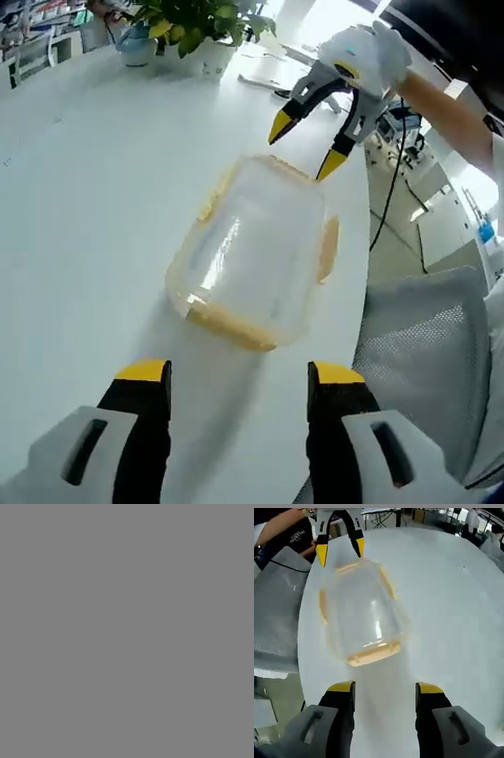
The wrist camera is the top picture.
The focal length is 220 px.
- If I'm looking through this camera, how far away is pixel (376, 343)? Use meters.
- Maybe 0.26 meters.
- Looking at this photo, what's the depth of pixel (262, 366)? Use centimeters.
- Somewhere near 20 centimeters.
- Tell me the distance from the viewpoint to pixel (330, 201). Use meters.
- That's 0.36 meters.
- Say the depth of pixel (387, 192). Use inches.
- Looks like 87 inches.
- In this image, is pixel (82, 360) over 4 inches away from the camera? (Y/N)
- Y.
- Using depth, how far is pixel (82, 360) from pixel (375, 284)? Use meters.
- Close to 0.37 meters.
